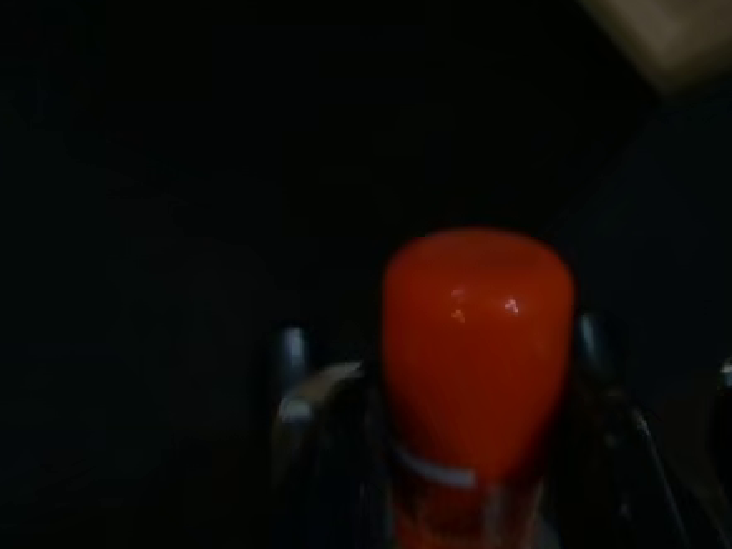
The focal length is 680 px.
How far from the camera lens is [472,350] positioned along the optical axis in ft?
0.262

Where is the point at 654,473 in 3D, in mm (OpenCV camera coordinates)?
(32, 22, 71)

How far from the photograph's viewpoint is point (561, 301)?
82 mm

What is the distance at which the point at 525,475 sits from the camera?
0.286ft

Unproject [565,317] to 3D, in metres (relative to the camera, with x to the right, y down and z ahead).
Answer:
(0.025, 0.005, 0.083)

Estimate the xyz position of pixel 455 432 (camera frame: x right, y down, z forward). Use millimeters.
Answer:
(11, 20, 84)

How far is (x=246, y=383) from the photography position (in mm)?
676

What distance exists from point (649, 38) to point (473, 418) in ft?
2.153

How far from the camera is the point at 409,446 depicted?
0.288 ft

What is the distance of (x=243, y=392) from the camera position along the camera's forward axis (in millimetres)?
676

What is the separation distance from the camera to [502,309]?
0.079m

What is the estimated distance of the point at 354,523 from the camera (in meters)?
0.071

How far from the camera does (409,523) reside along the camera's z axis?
0.309 feet

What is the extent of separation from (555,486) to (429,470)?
0.018 metres

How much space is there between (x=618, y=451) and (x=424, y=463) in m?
0.026

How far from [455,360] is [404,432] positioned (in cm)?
1.4

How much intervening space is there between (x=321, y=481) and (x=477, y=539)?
0.030m
